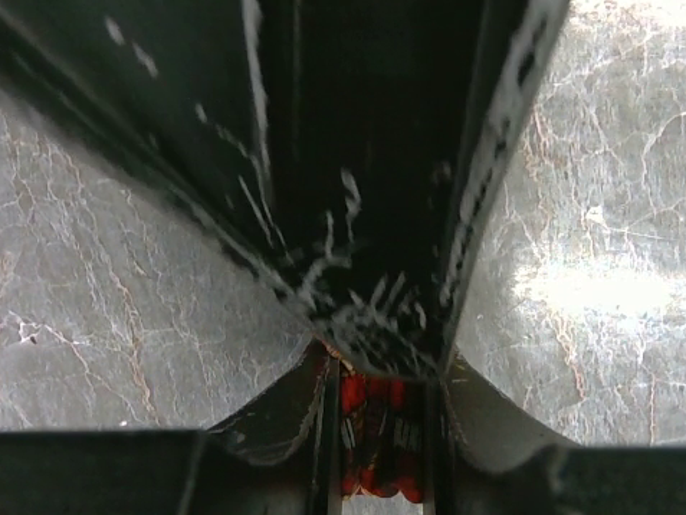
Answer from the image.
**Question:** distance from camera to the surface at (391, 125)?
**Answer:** About 5.8 cm.

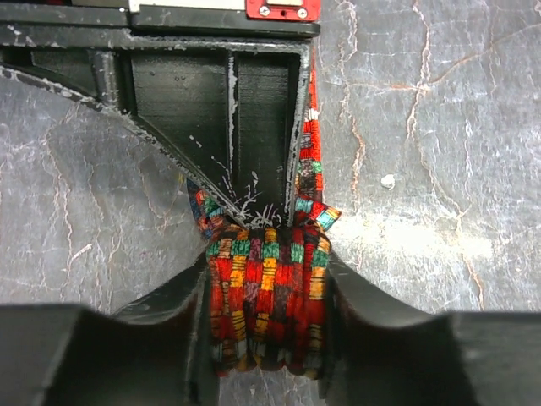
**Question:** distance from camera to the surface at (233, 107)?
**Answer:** About 11.1 cm.

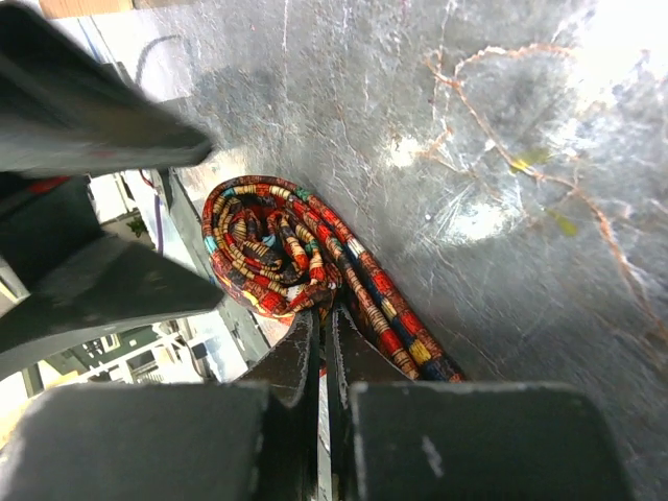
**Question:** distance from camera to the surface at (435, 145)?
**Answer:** About 8.6 cm.

